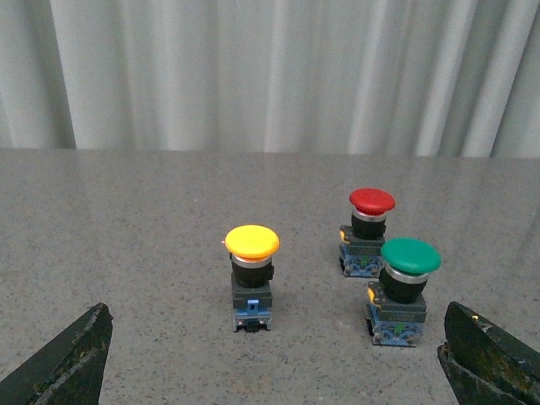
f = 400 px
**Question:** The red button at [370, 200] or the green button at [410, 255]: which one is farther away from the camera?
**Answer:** The red button

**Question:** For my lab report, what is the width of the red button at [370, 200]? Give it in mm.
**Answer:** 35 mm

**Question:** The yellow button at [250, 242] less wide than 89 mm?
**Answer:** Yep

